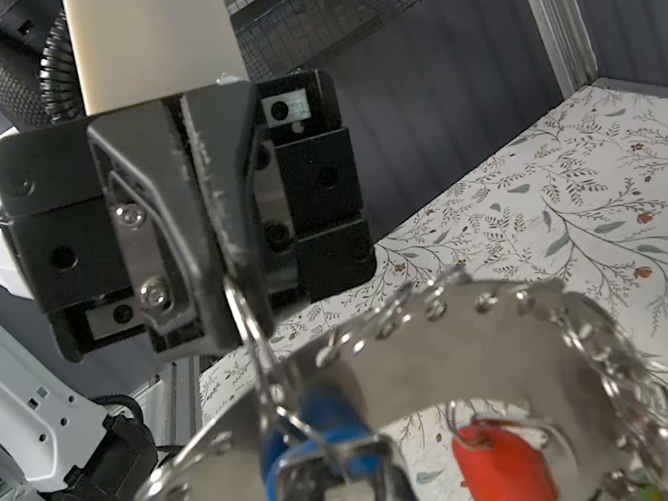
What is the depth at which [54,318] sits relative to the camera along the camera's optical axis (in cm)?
16.1

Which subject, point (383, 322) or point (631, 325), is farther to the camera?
point (631, 325)

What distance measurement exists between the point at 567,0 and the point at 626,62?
0.126m

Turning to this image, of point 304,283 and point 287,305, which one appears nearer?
point 287,305

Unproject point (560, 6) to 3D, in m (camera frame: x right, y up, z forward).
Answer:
(0.350, 0.355, 0.786)

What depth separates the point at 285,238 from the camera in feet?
0.512

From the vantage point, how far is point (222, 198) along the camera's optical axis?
10.2 cm

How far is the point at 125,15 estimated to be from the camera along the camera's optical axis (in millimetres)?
147

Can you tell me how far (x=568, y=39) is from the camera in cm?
81.1

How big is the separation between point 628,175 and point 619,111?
0.147 meters

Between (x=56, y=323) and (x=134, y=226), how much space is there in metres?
0.043

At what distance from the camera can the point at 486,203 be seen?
27.99 inches

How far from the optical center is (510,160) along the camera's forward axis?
756mm

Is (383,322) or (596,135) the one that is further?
(596,135)

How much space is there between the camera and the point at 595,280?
0.519m

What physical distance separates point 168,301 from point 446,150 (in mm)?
752

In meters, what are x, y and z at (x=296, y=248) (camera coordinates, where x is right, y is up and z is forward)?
(-0.012, 0.001, 0.167)
